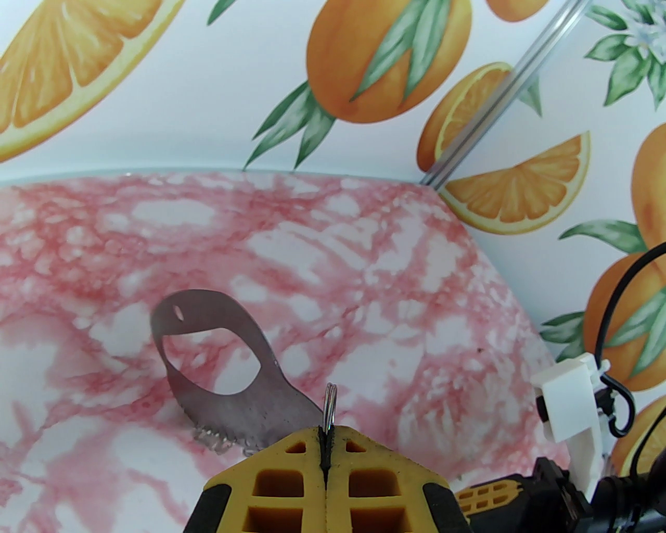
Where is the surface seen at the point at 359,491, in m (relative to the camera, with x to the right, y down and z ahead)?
(0.008, 0.052, 0.070)

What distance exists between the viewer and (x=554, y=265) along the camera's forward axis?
0.55 metres

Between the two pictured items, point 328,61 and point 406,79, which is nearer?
point 328,61

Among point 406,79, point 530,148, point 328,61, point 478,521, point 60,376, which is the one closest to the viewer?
point 478,521

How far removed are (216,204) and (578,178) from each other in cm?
59.8

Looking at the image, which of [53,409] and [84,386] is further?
[84,386]

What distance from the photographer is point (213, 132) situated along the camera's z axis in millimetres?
364

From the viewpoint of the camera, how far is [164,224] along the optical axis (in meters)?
0.29

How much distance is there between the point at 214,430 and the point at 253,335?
0.09 m

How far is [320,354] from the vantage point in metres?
0.29

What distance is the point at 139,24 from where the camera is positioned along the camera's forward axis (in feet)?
0.69

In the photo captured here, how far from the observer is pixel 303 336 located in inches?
11.77

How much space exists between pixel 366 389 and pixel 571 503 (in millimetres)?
205

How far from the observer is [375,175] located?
600mm

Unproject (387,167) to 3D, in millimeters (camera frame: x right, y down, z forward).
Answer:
(110, -179, 603)

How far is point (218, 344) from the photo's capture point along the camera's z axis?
25.3 cm

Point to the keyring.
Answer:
(244, 411)

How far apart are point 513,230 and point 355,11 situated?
1.627 ft
